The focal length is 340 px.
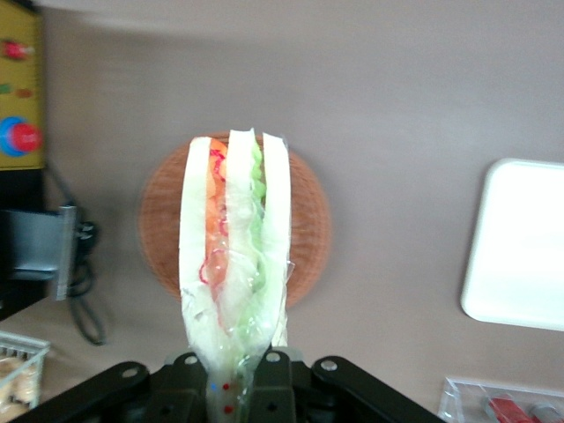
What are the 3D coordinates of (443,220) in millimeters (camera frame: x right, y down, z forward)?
(258, 8, 551)

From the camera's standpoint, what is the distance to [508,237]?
545mm

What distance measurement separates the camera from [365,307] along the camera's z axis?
0.585m

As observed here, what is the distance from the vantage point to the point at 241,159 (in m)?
0.157

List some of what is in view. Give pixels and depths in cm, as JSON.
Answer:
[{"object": "basket", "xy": [304, 225], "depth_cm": 54.6}, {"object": "tray", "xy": [520, 248], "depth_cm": 54.7}, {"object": "sandwich", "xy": [233, 256], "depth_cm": 13.4}]

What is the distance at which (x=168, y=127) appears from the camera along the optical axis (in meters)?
0.552

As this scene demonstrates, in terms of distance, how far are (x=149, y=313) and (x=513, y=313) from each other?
628 mm

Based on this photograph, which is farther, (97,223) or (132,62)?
(97,223)

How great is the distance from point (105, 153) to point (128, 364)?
0.544 m

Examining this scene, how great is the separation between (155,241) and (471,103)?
53.6 centimetres

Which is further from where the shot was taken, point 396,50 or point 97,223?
point 97,223

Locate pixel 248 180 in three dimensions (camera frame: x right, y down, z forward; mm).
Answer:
(-16, -16, 152)

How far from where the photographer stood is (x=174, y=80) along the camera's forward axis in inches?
21.20

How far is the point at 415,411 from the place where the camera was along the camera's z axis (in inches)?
3.52

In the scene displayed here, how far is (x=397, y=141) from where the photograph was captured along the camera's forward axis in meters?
0.534

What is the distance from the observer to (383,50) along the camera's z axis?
0.512 meters

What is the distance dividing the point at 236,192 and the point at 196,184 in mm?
18
